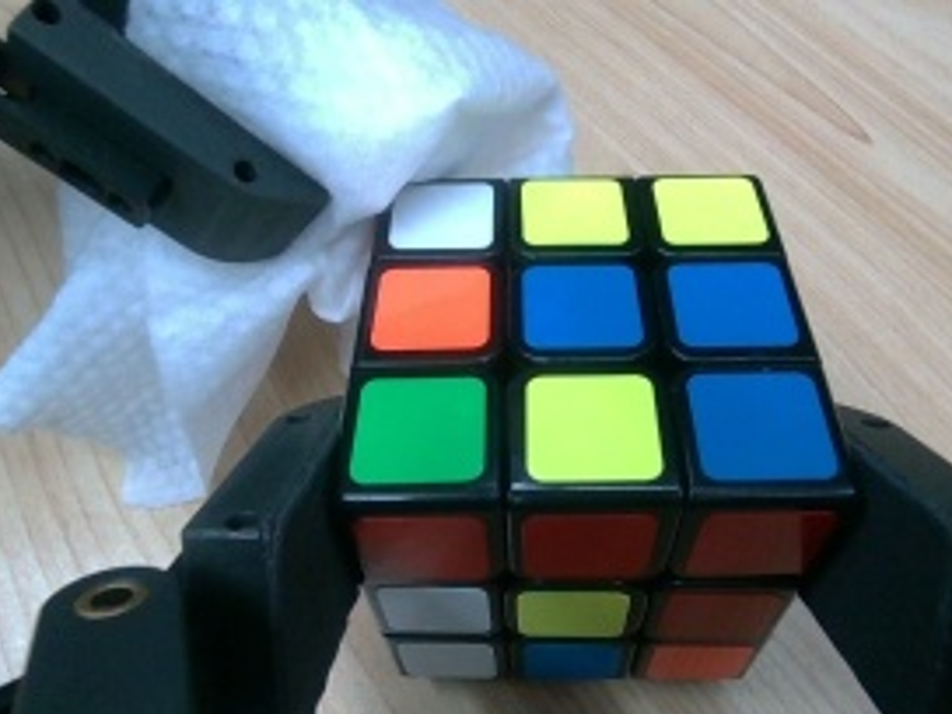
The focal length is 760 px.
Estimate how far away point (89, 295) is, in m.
0.114
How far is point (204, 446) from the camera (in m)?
0.131
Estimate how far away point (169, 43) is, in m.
0.091
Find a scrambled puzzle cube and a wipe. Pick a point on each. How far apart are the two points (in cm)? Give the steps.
Scrambled puzzle cube: at (582, 376), depth ≈ 7.7 cm
Wipe: at (183, 334), depth ≈ 11.5 cm
Gap in the image plane ≈ 5.7 cm
Depth gap = 11.5 − 7.7 = 3.8 cm
Total distance = √(gap in the image plane² + depth gap²) = √(5.7² + 3.8²) = 6.9 cm
